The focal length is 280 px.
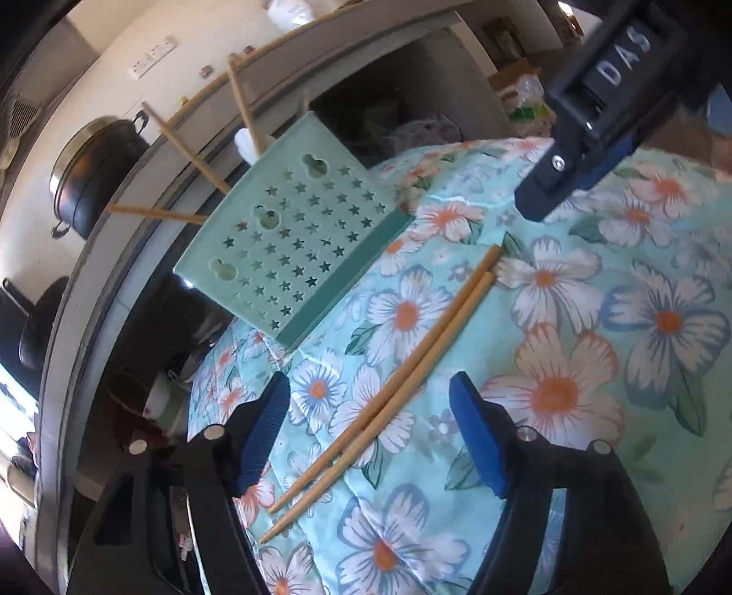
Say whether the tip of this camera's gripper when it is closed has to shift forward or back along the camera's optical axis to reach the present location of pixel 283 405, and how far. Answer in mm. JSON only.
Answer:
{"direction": "back", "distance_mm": 28}

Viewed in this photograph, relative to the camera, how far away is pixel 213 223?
20.1 cm

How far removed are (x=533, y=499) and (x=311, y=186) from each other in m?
0.24

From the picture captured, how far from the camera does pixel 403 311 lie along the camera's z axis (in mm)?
185

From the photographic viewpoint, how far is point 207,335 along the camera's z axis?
729mm

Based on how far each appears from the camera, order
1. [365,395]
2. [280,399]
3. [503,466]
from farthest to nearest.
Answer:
[365,395] → [280,399] → [503,466]

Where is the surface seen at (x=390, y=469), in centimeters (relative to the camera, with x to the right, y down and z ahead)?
(1.2, 8.3, 12.8)

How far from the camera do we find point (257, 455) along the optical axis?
75 mm

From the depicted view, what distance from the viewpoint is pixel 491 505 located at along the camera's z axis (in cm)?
8.7

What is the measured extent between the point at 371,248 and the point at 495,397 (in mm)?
180

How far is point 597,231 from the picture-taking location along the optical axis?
0.12 metres

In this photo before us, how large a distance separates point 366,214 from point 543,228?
0.501ft

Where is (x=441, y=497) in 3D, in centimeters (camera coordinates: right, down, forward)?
(3.4, 8.5, 10.3)

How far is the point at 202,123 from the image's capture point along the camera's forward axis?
10.53 inches

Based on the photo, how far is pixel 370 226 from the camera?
9.97 inches

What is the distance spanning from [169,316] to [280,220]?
0.82 m

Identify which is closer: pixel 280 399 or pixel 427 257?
pixel 280 399

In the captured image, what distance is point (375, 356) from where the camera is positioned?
0.587 feet

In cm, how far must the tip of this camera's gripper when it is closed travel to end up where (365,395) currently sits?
4.1

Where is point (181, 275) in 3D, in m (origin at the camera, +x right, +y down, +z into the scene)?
(-0.163, -0.029, 0.208)

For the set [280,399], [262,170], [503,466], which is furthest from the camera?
[262,170]

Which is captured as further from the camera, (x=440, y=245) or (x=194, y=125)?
(x=194, y=125)

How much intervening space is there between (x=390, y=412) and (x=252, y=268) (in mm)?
167

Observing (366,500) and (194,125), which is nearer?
(366,500)

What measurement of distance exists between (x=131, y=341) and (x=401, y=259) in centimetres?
105.8

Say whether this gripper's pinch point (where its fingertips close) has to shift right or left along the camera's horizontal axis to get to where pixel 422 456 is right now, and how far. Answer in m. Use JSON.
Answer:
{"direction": "right", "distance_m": 0.028}

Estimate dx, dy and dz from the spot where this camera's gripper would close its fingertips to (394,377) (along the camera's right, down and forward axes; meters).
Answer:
(0.016, 0.005, 0.026)
